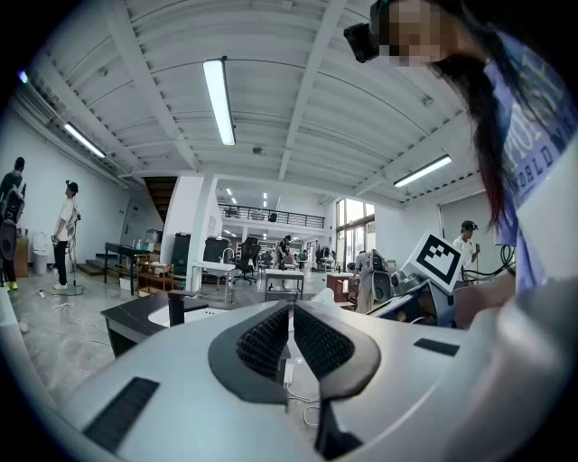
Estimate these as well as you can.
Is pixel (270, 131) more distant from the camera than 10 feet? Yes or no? no
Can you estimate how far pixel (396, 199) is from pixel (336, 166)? 8.0 feet
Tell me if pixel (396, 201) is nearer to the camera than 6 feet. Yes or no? no
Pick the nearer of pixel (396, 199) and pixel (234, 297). pixel (234, 297)
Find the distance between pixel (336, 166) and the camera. 8.1 feet
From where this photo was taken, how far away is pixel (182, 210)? 9.2 feet
